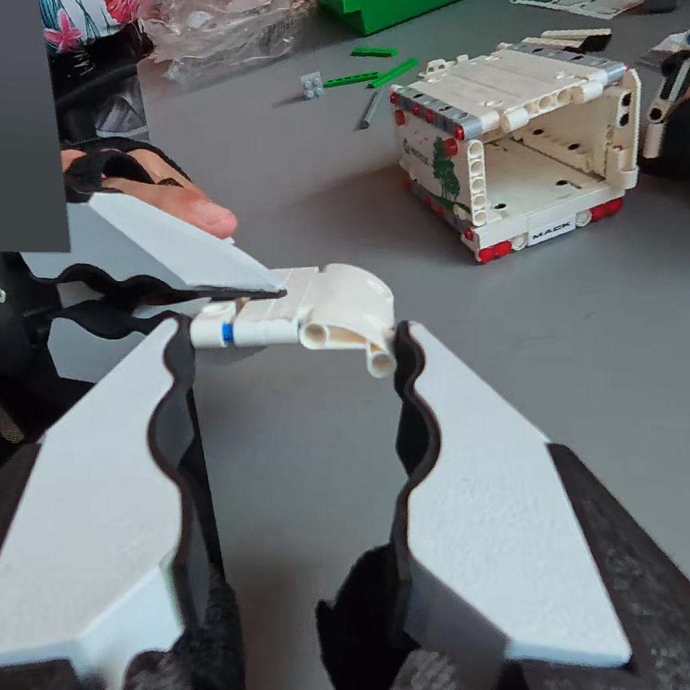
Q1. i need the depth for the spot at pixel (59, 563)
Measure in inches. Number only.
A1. 2.6

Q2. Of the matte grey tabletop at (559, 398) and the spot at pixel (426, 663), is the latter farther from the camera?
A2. No.

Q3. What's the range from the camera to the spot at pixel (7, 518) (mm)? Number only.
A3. 72

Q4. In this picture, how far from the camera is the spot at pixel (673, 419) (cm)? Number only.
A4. 19.2

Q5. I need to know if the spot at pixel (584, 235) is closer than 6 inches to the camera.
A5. No.

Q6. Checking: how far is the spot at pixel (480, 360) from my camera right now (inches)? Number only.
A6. 9.0

